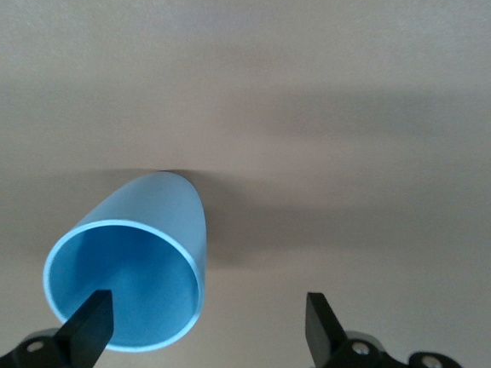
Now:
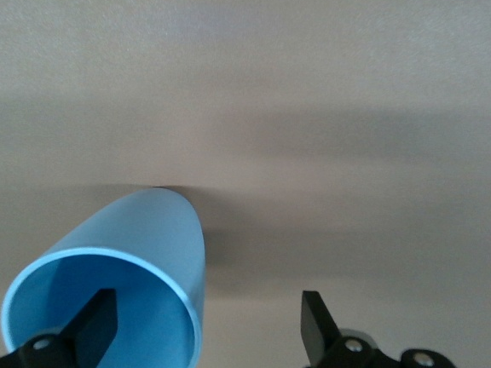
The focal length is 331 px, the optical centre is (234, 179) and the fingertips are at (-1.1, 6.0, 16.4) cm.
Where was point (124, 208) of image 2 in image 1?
[137, 189]
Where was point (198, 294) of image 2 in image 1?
[202, 259]
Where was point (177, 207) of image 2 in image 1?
[182, 188]
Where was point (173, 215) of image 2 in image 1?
[178, 195]
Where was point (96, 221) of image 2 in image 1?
[114, 199]
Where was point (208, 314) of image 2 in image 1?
[209, 280]
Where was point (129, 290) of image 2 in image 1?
[143, 258]
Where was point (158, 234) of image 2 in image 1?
[167, 210]
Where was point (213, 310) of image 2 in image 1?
[214, 278]
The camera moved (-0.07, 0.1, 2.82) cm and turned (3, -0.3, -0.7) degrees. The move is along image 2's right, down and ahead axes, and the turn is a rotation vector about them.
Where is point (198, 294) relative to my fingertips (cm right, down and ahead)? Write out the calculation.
In image 1: (202, 259)
Lens distortion: small
With the camera's turn undone = (202, 259) rotated by (-3, 0.3, 0.7) degrees = (202, 277)
Shift in y = 277 − 294 = -17 px
Pixels from centre = 277 − 179 = 98 px
Depth = (focal length × move down − pixels from centre × move ahead) / shift = (331 × 0.1 − 98 × 2.82) / (-17) = (33.1 − 276.36) / (-17) = -243.26 / (-17) = 14.3 cm
Right of the camera = (x − centre x) × depth / focal length = (198 − 234) × 14.3 / 331 = -1.6 cm
Down from the camera = (y − centre y) × depth / focal length = (294 − 179) × 14.3 / 331 = 5.0 cm
Offset = (right, down, depth) − fingertips = (-1.6, 5.0, 14.3) − (-1.1, 6.0, 16.4) = (-0.5, -1.0, -2.1) cm
Between the fingers? maybe
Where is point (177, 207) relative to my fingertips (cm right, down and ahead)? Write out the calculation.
In image 1: (182, 188)
Lens distortion: small
With the camera's turn undone = (182, 188) rotated by (-3, 0.3, 0.7) degrees = (183, 205)
Shift in x = 183 − 177 = 6 px, too small to triangulate
Depth by eye ≈ 19.3 cm
Right of the camera = (x − centre x) × depth / focal length = (177 − 234) × 19.3 / 331 = -3.3 cm
Down from the camera = (y − centre y) × depth / focal length = (207 − 179) × 19.3 / 331 = 1.6 cm
Offset = (right, down, depth) − fingertips = (-3.3, 1.6, 19.3) − (-1.1, 6.0, 16.4) = (-2.2, -4.4, 2.9) cm
Between the fingers? no
